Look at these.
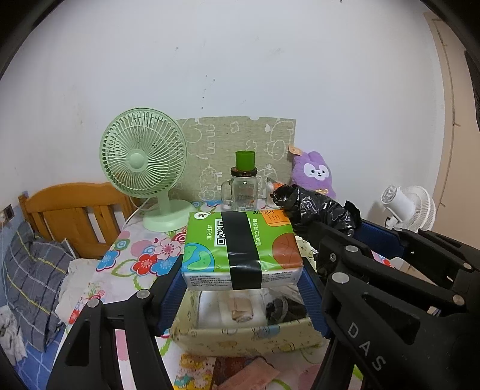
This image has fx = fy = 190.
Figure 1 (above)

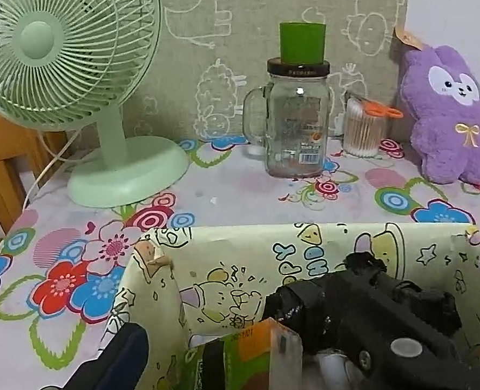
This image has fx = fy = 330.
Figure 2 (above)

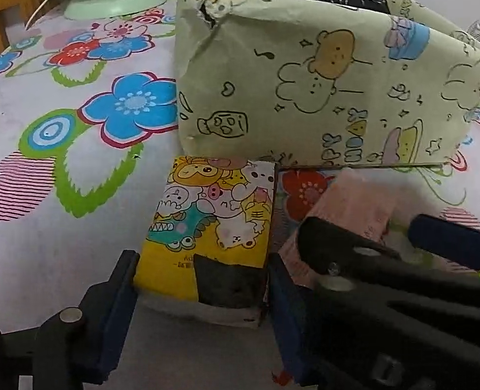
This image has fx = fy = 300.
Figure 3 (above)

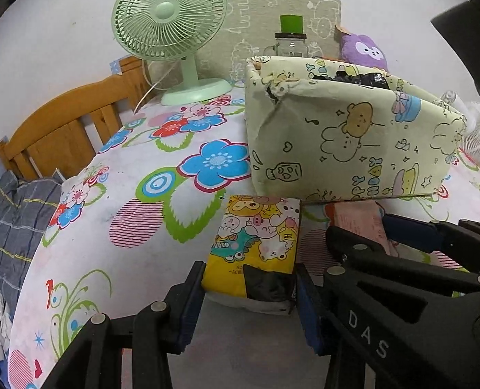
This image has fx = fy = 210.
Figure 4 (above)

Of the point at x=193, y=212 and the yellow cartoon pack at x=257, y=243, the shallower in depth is the yellow cartoon pack at x=257, y=243.
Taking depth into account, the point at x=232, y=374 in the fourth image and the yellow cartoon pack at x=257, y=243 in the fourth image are 7.6 cm apart.
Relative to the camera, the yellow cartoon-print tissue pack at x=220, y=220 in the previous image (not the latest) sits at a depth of 11.7 cm.
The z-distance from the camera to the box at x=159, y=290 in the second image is 16.7 cm.
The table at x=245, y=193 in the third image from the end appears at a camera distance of 38.4 cm.
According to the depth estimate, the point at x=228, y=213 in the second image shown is 35.3 cm from the camera.
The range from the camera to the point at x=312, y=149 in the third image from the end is 38.3 cm.
